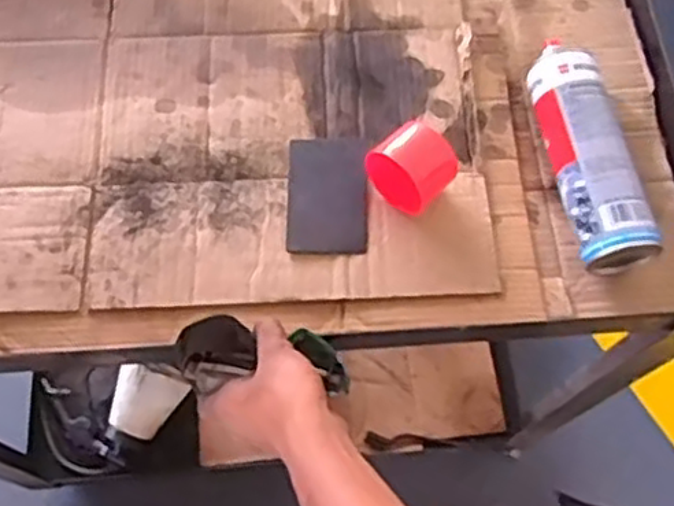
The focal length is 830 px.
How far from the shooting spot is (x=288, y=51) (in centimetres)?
79.7

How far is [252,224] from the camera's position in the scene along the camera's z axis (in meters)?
0.728

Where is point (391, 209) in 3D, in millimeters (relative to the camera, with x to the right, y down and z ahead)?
(48, -40, 736)

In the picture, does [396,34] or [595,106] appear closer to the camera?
[595,106]

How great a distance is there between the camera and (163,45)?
0.804 meters

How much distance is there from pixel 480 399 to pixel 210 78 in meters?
0.858

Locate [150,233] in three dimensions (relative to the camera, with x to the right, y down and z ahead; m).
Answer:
(-0.163, -0.018, 0.723)

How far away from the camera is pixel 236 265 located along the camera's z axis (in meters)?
0.713

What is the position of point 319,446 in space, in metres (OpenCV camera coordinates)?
(-0.011, 0.120, 0.533)

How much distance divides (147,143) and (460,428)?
851 mm

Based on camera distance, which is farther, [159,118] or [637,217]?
[159,118]

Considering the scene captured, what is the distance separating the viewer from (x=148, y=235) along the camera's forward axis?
72.2 centimetres

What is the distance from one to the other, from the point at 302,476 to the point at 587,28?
54.4 cm

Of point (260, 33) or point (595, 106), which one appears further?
point (260, 33)

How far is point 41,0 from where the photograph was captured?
2.676ft

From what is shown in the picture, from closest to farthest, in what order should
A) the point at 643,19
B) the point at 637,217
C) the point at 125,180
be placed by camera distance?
the point at 637,217 < the point at 125,180 < the point at 643,19

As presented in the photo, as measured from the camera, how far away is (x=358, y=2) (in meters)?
0.820

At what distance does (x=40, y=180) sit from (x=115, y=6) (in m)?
0.200

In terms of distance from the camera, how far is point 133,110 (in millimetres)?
775

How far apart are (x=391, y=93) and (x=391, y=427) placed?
29.65 inches

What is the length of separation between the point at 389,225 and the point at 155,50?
11.47 inches

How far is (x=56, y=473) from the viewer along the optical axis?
53.24 inches

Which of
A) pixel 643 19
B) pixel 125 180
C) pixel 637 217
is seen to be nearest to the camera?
pixel 637 217
